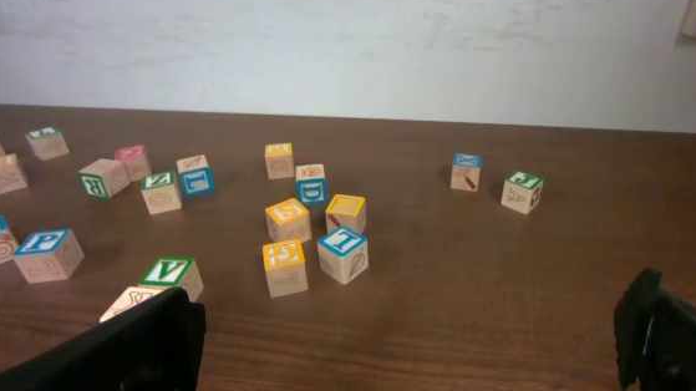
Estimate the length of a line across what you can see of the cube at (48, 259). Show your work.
True span ≈ 4.2 cm
Opposite edges: (46, 230), (51, 280)
Span in the image = √((51 − 46)² + (280 − 230)²) = 50 px
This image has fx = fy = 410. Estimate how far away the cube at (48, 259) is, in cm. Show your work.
Depth = focal length × true span ÷ span in the image = 410 × 4.2 ÷ 50 = 34.4 cm
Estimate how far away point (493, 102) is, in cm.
61.0
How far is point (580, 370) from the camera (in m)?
0.268
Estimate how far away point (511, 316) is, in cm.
30.6
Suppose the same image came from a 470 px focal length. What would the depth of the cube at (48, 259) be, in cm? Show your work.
Depth = focal length × true span ÷ span in the image = 470 × 4.2 ÷ 50 = 39.5 cm
